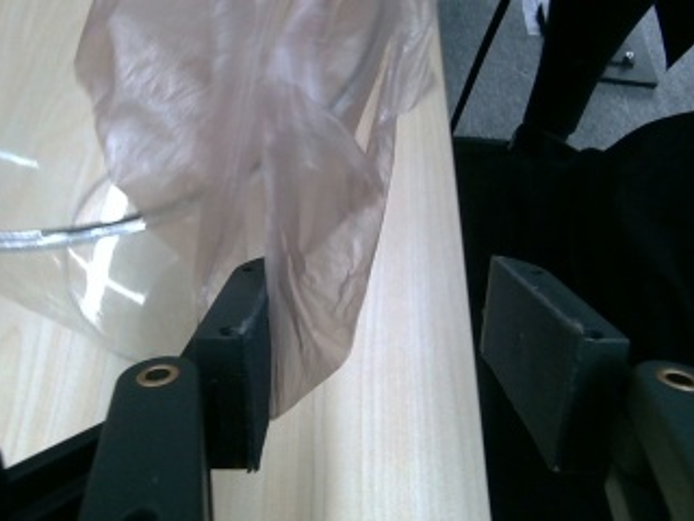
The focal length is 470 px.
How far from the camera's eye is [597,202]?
35.5 centimetres

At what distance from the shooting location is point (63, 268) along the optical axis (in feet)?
0.822

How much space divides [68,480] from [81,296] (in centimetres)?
20.8

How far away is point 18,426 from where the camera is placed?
0.216 meters

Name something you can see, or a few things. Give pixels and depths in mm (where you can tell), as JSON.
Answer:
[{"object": "bowl", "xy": [14, 239]}, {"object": "table", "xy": [417, 413], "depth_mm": 234}, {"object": "bag", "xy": [287, 161]}]

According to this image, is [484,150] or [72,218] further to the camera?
[484,150]

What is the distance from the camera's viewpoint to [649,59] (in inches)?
50.72

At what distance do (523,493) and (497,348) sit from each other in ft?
0.877

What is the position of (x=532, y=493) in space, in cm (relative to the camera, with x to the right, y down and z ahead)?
(12.5, 15.7, 31.5)

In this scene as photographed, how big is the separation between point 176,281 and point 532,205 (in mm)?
302

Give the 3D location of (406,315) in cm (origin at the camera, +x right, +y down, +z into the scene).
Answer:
(3.2, 3.0, 25.6)

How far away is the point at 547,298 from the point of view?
0.084 meters

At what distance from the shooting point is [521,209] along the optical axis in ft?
1.337

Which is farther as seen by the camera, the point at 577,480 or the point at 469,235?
the point at 469,235

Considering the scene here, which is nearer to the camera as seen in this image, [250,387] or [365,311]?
[250,387]

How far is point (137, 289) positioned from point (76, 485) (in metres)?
0.200

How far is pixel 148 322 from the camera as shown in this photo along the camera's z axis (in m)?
0.242

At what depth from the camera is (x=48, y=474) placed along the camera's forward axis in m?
0.061
